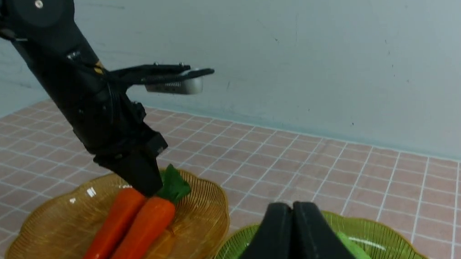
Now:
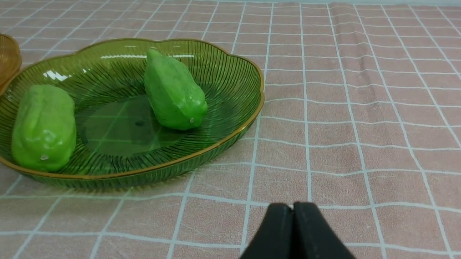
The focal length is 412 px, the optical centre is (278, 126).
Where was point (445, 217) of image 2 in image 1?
out of view
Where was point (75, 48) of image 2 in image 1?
[267, 195]
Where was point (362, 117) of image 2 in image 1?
out of view
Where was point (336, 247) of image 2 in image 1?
on the gripper
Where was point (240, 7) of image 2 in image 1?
[423, 164]
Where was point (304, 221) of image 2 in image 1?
on the gripper
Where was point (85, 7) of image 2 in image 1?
[278, 143]
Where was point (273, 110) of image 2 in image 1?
out of view
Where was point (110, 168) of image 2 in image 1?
out of view
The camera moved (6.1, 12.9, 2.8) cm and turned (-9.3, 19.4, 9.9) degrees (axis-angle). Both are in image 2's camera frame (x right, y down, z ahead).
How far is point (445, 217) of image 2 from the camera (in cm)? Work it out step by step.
Match in image 1: out of view, so can't triangulate
Estimated depth ≈ 32.3 cm
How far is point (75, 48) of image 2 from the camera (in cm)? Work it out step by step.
Match in image 1: (267, 195)
Lens distortion: small
Without the rotation = (267, 195) rotated by (9.3, -19.4, -9.9) degrees = (129, 143)
Disparity in y = 143 − 48 = 95 px
Pixels from centre = 143 − 126 = 17 px
Depth = (focal length × move down − pixels from centre × move ahead) / disparity = (412 × 12.9 − 17 × 2.8) / 95 = (5314.8 − 47.6) / 95 = 5267.2 / 95 = 55.4 cm
